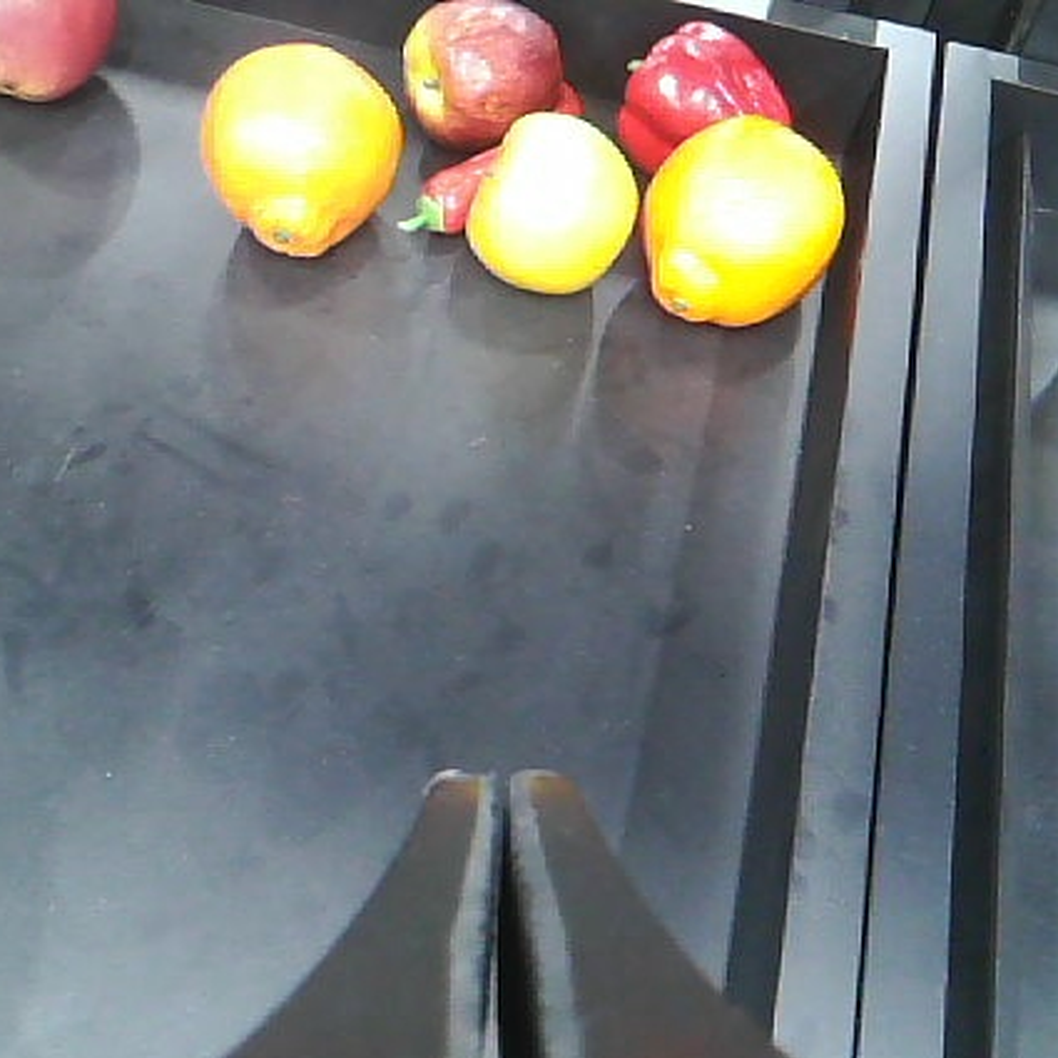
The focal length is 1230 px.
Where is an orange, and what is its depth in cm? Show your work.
Pixel: (302, 135)
Edges: (232, 209), (368, 73)
Size in the image = √((368 − 232)² + (209 − 73)²) = 192 px
True size ≈ 8.8 cm
Depth = focal length × true size ÷ size in the image = 1230 × 8.8 ÷ 192 = 56.4 cm
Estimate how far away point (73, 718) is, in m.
0.467
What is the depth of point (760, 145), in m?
0.563
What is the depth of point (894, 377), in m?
0.519
